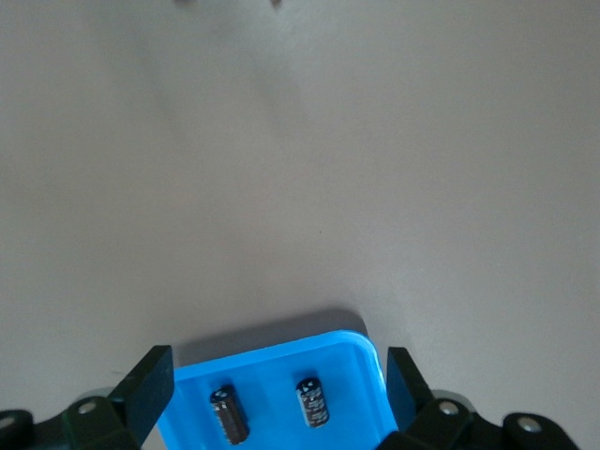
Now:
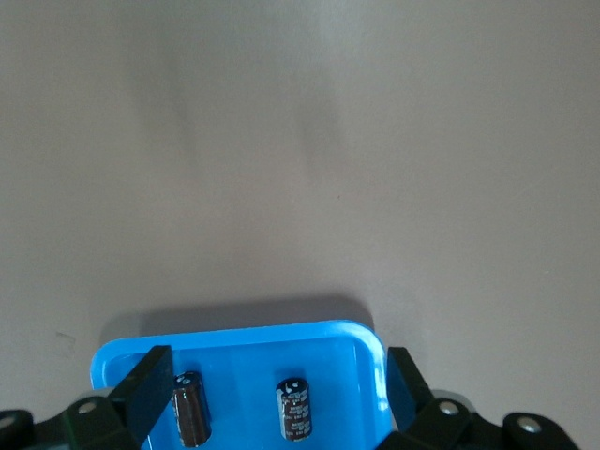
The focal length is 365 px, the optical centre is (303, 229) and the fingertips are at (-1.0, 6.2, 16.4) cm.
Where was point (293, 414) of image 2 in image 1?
[312, 408]
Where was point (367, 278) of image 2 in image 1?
[354, 291]
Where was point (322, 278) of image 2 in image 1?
[318, 295]
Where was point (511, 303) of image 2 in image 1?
[477, 299]
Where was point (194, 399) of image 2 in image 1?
[232, 408]
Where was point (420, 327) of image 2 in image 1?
[405, 327]
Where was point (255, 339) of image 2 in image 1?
[272, 356]
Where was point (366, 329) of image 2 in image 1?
[360, 335]
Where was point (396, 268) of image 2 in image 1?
[377, 282]
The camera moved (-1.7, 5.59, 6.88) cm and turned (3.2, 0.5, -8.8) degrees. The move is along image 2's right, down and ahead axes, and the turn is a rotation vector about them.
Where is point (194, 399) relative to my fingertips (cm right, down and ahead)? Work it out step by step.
Same point in image 1: (232, 408)
Lens distortion: small
Without the rotation = (232, 408) rotated by (-3.2, -0.5, 8.8) degrees = (198, 421)
Disparity in y = 421 - 399 = 22 px
Pixels from centre = 421 - 229 = 192 px
Depth = (focal length · move down - pixels from centre · move ahead) / disparity = (365 · 5.59 - 192 · 6.88) / 22 = (2040.35 - 1320.96) / 22 = 719.39 / 22 = 32.7 cm
Right of the camera ≈ -9.8 cm
Down from the camera ≈ 15.5 cm
From the fingertips = (right, down, depth) - fingertips = (-9.8, 15.5, 32.7) - (-1.0, 6.2, 16.4) = (-8.8, 9.3, 16.3) cm
Between the fingers? no
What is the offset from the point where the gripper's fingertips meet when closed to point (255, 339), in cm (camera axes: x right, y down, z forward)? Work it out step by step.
Same point in image 1: (272, 356)
Lens distortion: small
Without the rotation = (272, 356) rotated by (-3.2, -0.5, 8.8) degrees = (247, 373)
Disparity in y = 373 - 339 = 34 px
Pixels from centre = 373 - 229 = 144 px
Depth = (focal length · move down - pixels from centre · move ahead) / disparity = (365 · 5.59 - 144 · 6.88) / 34 = (2040.35 - 990.72) / 34 = 1049.63 / 34 = 30.9 cm
Right of the camera = (x - centre x) · depth / focal length = (255 - 303) · 30.9 / 365 = -4.1 cm
Down from the camera = (y - centre y) · depth / focal length = (339 - 229) · 30.9 / 365 = 9.3 cm
From the fingertips = (right, down, depth) - fingertips = (-4.1, 9.3, 30.9) - (-1.0, 6.2, 16.4) = (-3.1, 3.1, 14.5) cm
Between the fingers? no
